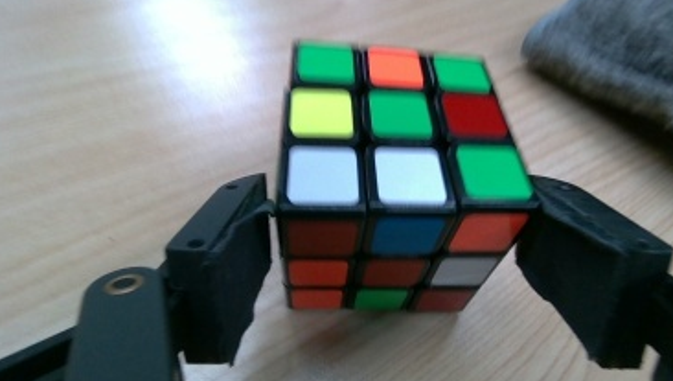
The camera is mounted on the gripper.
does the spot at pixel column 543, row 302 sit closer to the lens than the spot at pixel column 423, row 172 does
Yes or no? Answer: No.
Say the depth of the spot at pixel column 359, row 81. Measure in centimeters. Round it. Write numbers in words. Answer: Nine centimetres.
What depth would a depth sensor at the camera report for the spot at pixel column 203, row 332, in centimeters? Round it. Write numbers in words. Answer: Seven centimetres.
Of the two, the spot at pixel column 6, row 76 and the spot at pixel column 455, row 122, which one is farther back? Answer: The spot at pixel column 6, row 76.
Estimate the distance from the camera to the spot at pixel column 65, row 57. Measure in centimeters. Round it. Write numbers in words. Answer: Nineteen centimetres.
